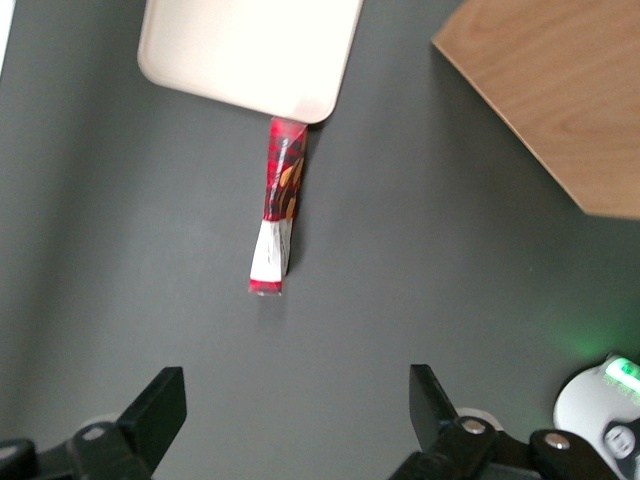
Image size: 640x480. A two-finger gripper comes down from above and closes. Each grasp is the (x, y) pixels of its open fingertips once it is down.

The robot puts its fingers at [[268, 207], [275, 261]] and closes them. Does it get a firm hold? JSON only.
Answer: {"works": false, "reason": "too_narrow"}

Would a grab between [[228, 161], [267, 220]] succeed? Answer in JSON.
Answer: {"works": false, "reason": "finger_hits_object"}

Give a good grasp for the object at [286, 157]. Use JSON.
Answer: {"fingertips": [[256, 206], [292, 211]]}

